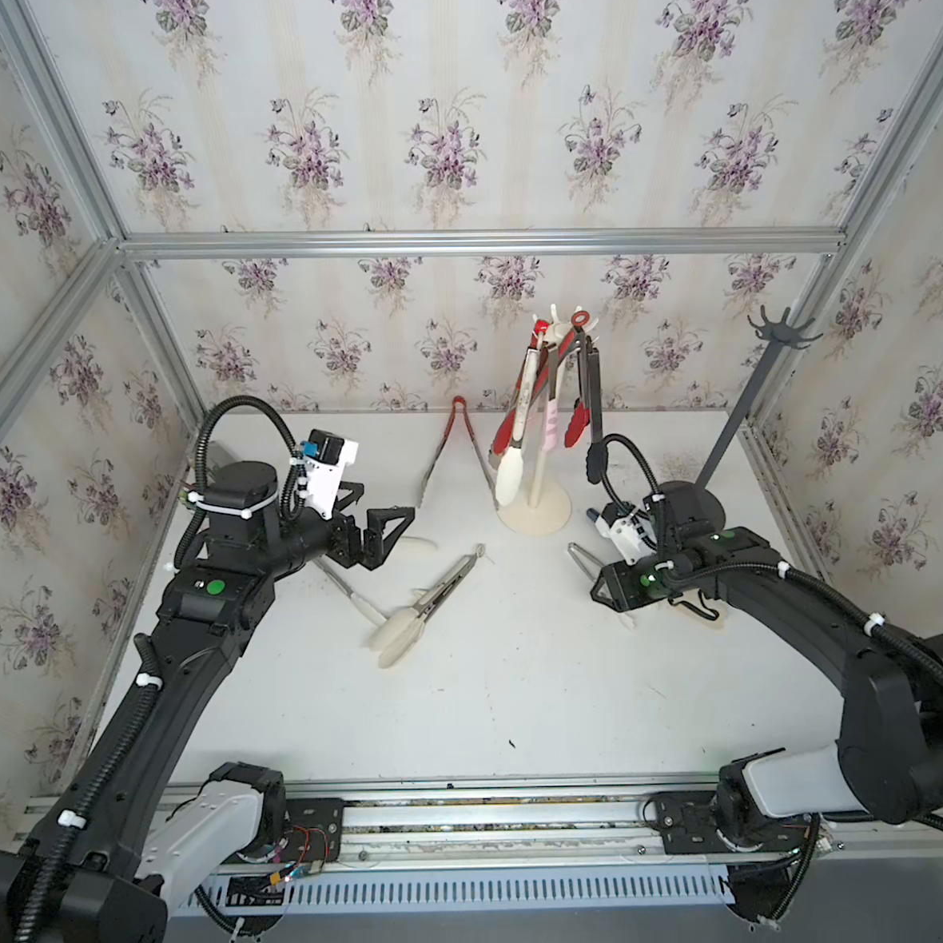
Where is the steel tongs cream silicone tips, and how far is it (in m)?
(397, 634), 0.881 m
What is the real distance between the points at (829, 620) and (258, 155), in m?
0.949
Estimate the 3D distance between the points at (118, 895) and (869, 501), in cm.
108.1
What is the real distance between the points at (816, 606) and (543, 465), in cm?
50.6
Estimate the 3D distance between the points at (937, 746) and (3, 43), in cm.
122.4
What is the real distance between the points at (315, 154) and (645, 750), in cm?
100.4
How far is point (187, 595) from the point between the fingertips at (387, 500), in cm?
26.9
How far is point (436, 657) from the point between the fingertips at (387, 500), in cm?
31.0
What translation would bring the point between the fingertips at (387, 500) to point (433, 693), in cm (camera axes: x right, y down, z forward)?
5.1, 29.2, 13.2
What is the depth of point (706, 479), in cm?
99.7
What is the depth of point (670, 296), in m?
1.088
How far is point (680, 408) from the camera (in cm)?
127.6
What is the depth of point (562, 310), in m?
1.113
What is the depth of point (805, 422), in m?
1.129
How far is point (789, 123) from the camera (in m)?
0.866
